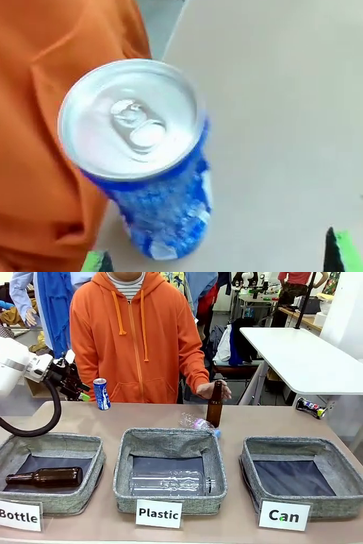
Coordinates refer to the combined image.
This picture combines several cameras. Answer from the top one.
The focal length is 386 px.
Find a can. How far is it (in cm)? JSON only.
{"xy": [141, 160], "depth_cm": 12.5}
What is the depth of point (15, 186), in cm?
21.2
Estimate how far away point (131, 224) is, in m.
0.18
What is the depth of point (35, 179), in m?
0.22
